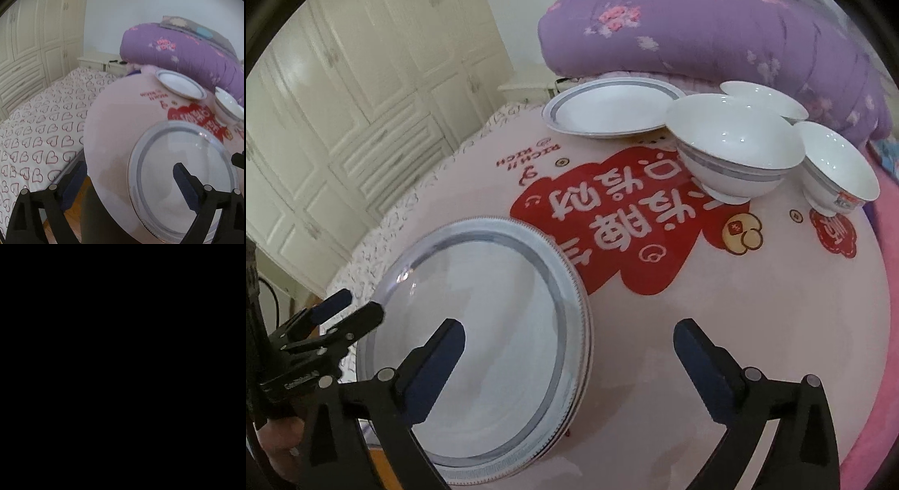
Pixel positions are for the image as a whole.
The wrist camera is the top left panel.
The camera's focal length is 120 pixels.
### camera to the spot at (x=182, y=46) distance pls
Somewhere near 59.7 centimetres.

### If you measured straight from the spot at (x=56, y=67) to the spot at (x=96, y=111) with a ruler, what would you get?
They're about 187.0 centimetres apart.

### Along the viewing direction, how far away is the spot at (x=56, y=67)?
Roughly 157.4 centimetres.

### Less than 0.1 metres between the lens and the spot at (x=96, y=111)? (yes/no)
no

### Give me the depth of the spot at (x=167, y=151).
17.9 centimetres or so.

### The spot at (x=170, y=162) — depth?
Looks like 16.9 centimetres.

